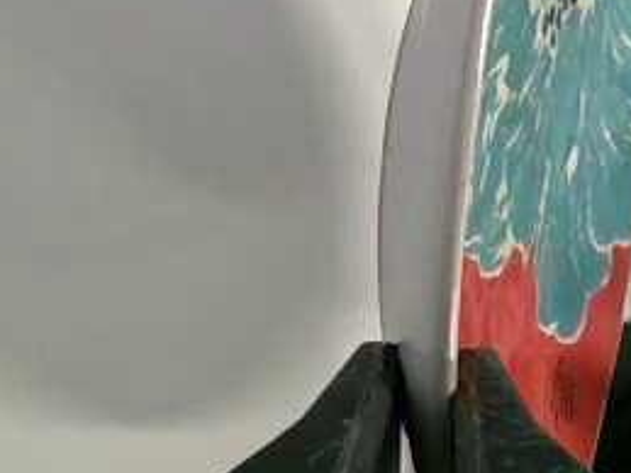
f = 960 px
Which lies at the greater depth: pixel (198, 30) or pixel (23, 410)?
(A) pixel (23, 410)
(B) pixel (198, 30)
(B)
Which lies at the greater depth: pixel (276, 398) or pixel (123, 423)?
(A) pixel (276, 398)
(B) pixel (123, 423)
(A)
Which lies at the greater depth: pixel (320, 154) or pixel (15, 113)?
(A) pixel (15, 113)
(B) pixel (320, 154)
(B)
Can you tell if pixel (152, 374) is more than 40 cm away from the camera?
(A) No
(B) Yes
(A)
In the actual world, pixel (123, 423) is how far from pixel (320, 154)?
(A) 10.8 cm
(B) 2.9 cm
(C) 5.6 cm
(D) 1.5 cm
(A)
